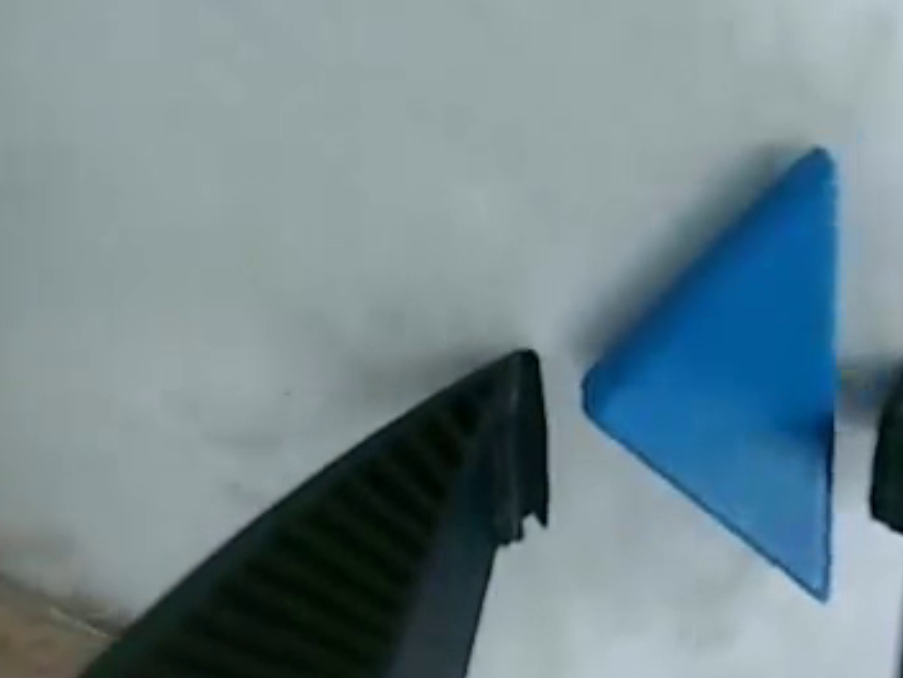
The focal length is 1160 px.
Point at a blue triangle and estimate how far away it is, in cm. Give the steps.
Pixel: (737, 368)
Edges: (586, 376), (837, 376)
Apparent span = 837 - 586 = 251 px
Physical span ≈ 2.7 cm
Depth = focal length × physical span / apparent span = 1160 × 2.7 / 251 = 12.5 cm
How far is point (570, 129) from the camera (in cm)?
12.3
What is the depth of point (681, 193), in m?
0.125
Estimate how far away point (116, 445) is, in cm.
13.3
